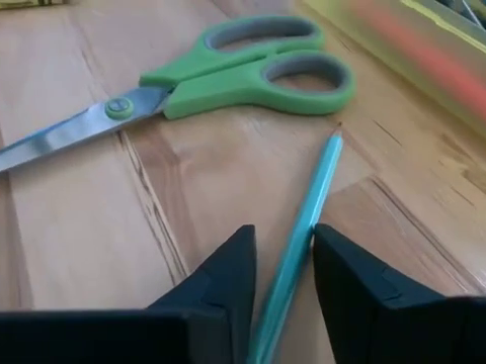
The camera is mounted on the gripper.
how much left or right till im lined up with the green-handled scissors at (223, 82)
Use mm. Answer in a sentence.
The TCP must translate sideways to align with the green-handled scissors at (223, 82), by 22 millimetres left.

how much left or right till im lined up with the teal pencil at (310, 206)
Use mm. Answer in a sentence.
The TCP must translate sideways to align with the teal pencil at (310, 206), by 9 millimetres right.

From where this photo was taken, how far away is the green-handled scissors at (223, 82)? Use mm. Answer in a sentence.
The z-distance from the camera to the green-handled scissors at (223, 82) is 140 millimetres.

Going by the picture from the wrist, should the gripper shift up or shift down to point at the green-handled scissors at (223, 82)? Answer in a sentence.
Per the wrist feed, pointing the jaws at the green-handled scissors at (223, 82) needs a move up.

